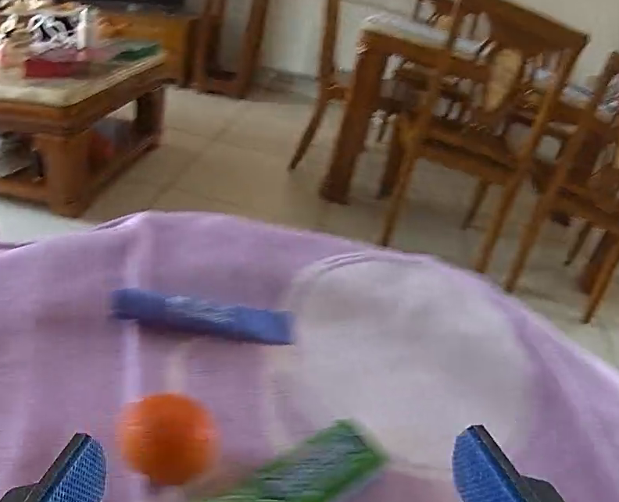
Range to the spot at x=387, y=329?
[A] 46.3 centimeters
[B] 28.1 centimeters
[B] 28.1 centimeters
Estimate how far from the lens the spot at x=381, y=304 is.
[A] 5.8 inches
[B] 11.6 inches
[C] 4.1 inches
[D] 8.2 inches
[B] 11.6 inches
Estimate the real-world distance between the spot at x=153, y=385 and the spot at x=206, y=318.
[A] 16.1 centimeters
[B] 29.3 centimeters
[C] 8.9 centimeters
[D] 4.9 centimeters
[D] 4.9 centimeters
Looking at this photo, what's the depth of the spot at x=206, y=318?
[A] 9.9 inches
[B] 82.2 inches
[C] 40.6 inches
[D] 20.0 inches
[A] 9.9 inches
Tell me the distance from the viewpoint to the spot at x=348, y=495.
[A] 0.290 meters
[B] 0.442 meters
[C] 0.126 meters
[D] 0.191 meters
[D] 0.191 meters
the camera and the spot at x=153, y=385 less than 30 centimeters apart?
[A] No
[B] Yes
[B] Yes
